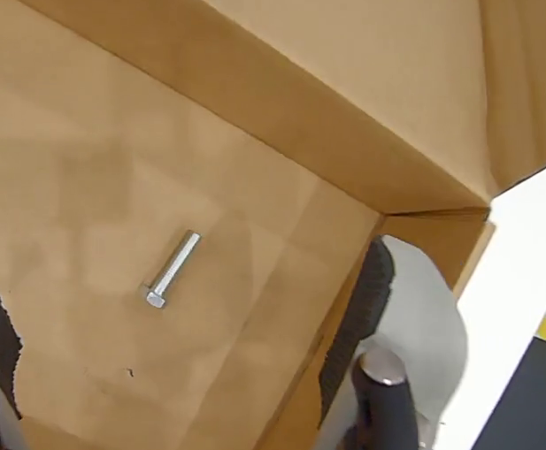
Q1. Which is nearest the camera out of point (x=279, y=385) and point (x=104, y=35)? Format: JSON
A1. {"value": "point (x=104, y=35)"}

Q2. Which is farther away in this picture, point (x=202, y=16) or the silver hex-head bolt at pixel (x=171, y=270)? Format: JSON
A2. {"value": "silver hex-head bolt at pixel (x=171, y=270)"}

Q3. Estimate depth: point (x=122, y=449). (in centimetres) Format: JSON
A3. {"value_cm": 20.3}

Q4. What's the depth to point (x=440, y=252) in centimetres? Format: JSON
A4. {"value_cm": 19.9}

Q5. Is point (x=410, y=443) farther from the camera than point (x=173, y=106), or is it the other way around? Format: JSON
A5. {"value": "point (x=173, y=106)"}

